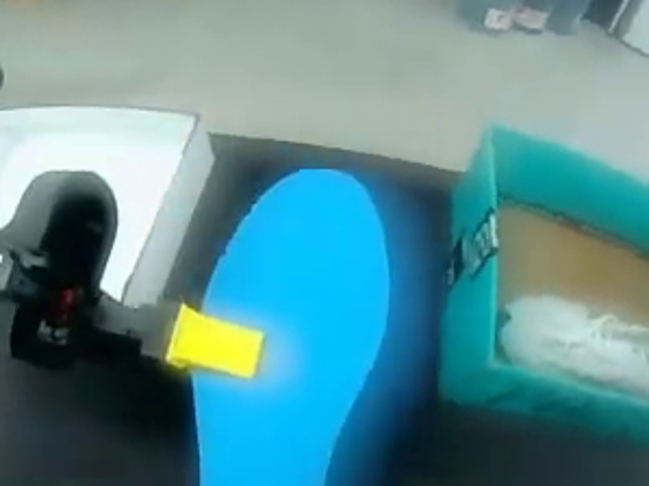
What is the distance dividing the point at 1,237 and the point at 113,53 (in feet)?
6.90

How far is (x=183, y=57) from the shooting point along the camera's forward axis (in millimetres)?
1878

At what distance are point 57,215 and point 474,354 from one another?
0.36 metres

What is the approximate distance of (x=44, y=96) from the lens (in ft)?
5.85

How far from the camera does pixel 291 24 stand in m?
2.00

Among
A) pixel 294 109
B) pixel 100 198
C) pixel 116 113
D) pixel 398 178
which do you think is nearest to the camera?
pixel 100 198

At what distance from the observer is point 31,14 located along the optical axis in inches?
85.49

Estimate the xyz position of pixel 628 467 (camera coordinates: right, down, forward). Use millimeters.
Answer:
(432, 266, 471)

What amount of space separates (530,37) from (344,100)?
1223 mm

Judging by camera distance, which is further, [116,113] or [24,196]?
[116,113]

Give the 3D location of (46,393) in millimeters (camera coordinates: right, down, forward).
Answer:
(-344, 176, 470)

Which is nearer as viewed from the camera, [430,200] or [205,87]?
[430,200]

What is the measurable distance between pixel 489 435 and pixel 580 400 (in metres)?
0.14

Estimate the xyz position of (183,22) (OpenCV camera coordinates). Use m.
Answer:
(-0.631, -1.123, 2.014)

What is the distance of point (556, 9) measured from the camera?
6.470 feet

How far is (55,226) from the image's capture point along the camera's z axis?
0.695 feet

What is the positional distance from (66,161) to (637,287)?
2.919ft

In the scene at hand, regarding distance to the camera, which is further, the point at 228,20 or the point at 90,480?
the point at 228,20

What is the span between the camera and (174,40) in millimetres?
1945

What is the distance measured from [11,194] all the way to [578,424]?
869mm

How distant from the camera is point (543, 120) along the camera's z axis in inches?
71.37

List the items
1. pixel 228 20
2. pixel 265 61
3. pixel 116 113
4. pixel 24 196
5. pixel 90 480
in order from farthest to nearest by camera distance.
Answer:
pixel 228 20 → pixel 265 61 → pixel 116 113 → pixel 90 480 → pixel 24 196

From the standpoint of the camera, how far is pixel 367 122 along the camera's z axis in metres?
1.71
